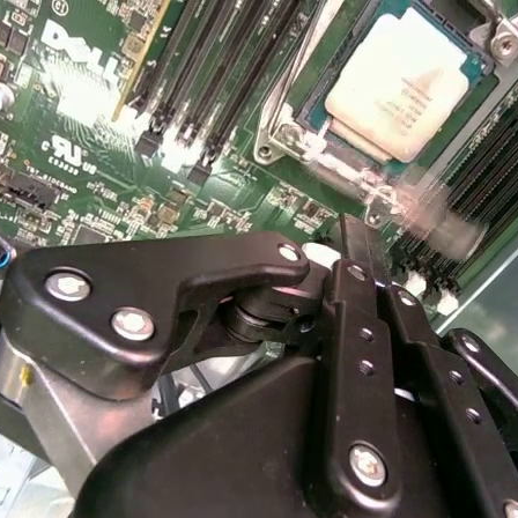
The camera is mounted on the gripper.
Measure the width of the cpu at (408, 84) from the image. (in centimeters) 4.3 cm
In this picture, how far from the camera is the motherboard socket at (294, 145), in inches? 7.0 in
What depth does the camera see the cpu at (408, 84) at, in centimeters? 16.5 cm
